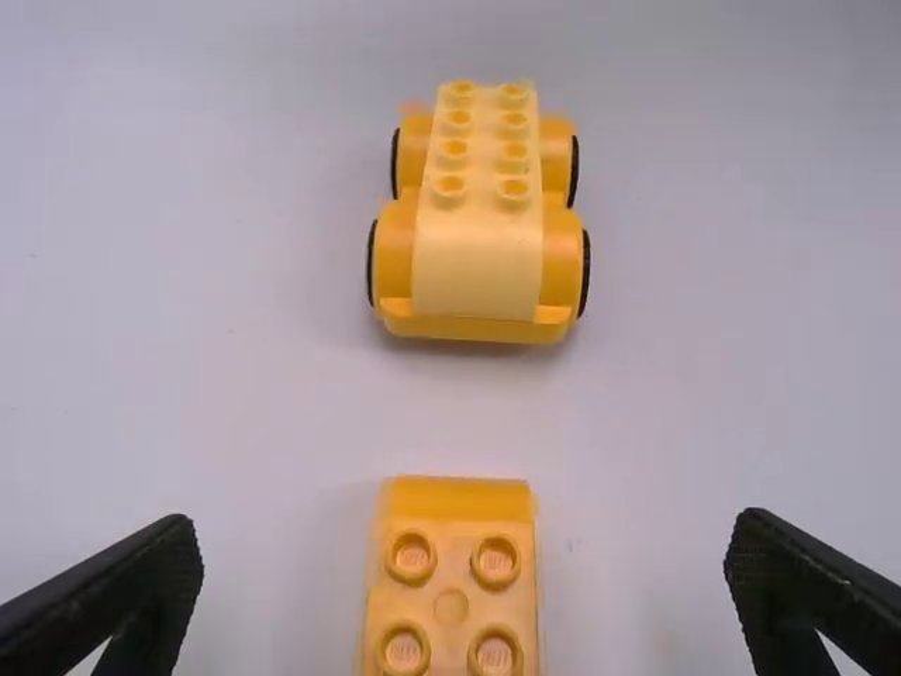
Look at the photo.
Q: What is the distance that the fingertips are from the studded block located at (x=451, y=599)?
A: 1.2 centimetres
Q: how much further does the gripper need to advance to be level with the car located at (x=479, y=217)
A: 6.7 centimetres
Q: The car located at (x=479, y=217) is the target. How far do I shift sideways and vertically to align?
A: 0.4 centimetres to the right and 4.0 centimetres up
